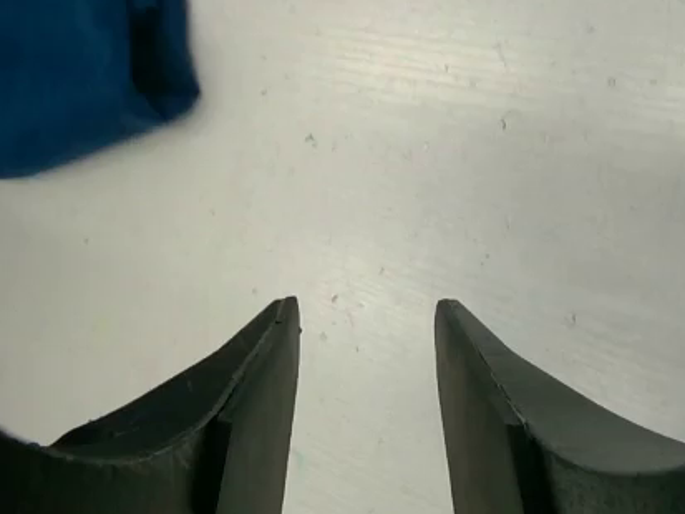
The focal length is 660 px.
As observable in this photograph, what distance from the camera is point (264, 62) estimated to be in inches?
11.50

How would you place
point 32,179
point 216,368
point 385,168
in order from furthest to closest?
point 32,179 > point 385,168 > point 216,368

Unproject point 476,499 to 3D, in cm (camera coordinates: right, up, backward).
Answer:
(1.9, -3.5, -9.3)

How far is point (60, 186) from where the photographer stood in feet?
1.228

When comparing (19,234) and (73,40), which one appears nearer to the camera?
(73,40)

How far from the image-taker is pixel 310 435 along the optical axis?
11.96 inches

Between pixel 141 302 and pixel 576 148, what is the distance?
0.234 m

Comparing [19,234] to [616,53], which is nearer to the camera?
[616,53]

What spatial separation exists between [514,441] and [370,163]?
8.24 inches

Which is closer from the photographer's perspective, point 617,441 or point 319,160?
point 617,441

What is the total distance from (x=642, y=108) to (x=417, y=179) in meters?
0.088

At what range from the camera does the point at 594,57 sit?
221 millimetres

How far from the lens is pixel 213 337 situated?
32.8 cm

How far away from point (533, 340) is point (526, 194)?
5.5 cm

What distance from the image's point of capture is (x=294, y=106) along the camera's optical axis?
28.7 cm

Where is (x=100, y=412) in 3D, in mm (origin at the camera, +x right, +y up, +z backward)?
(-138, -88, -379)

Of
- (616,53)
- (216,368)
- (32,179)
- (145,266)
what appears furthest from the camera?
(32,179)

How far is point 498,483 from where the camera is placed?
7.7 cm

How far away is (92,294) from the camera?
14.59 inches

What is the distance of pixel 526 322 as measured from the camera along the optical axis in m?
0.245

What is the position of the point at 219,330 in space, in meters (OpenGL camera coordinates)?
(-0.060, -0.036, -0.325)

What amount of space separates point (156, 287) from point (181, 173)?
63 millimetres

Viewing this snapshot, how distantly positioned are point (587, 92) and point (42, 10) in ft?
0.850
